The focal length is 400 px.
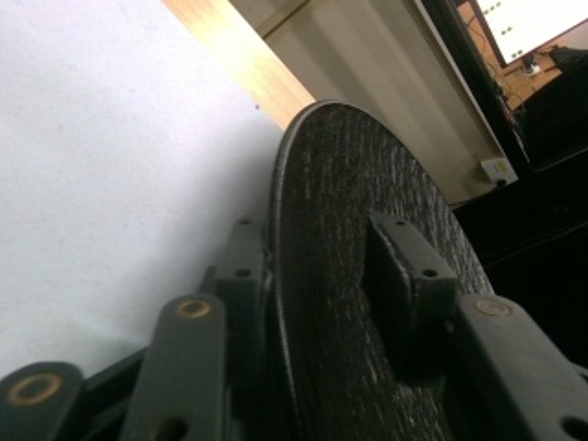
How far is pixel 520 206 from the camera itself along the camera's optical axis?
1.239 meters

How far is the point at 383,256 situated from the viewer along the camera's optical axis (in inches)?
3.45

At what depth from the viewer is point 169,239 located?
92 mm

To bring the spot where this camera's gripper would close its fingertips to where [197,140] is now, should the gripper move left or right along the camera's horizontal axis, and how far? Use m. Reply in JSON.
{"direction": "left", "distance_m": 0.034}

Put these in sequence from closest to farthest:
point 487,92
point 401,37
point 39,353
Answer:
point 39,353, point 487,92, point 401,37

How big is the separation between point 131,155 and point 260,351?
55mm

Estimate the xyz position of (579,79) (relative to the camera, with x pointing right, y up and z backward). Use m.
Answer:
(1.080, 0.532, -1.533)

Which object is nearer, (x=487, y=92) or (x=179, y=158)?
(x=179, y=158)

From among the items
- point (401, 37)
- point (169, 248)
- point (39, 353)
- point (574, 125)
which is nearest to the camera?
point (39, 353)

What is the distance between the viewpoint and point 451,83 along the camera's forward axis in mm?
1320

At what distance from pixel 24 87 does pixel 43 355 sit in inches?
2.06

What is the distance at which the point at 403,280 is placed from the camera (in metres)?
0.075

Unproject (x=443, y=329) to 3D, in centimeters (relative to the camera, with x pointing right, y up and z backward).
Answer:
(2.7, -2.0, -7.2)

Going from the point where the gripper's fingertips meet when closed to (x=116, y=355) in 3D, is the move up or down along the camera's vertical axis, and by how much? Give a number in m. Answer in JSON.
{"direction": "down", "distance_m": 0.018}

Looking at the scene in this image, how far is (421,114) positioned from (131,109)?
144.6 cm

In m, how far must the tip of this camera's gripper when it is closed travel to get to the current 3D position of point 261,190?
0.026

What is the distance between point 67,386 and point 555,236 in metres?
1.441

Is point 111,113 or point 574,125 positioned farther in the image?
point 574,125

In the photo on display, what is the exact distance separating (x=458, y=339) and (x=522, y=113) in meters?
1.999

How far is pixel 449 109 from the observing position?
1.395 m

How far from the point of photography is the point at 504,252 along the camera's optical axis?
1.307m

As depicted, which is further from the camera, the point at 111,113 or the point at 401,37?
the point at 401,37

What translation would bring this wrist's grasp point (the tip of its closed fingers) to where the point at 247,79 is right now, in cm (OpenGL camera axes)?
(-2.9, 7.5, -8.0)

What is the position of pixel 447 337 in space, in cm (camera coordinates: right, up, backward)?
(2.7, -2.1, -7.1)

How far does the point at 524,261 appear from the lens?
4.277ft

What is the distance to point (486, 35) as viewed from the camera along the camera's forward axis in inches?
57.43
